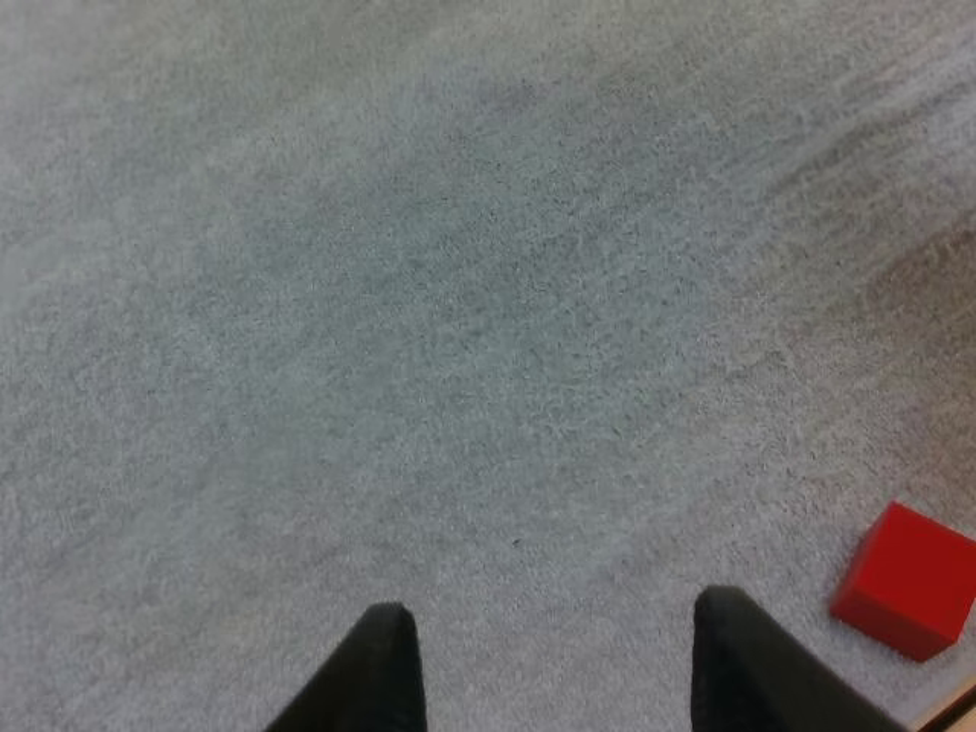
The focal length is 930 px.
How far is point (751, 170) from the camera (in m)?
0.468
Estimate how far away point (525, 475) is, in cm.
40.8
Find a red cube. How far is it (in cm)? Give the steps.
Position in the image: (908, 580)
Edges: (882, 642), (941, 525)
Size in the image = sqrt((941 - 882)**2 + (642 - 525)**2) = 131 px
Real size ~ 5.2 cm
Depth = focal length * real size / size in the image = 930 * 5.2 / 131 = 36.9 cm
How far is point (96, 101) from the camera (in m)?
0.534
